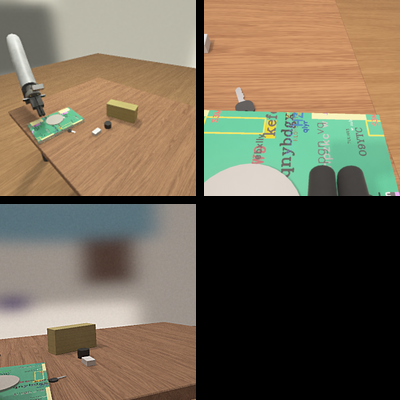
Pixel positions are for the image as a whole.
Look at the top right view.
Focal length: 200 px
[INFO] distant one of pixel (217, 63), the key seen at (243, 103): Pixel (217, 63).
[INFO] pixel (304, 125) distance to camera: 0.193 m.
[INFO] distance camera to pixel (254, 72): 0.256 m.
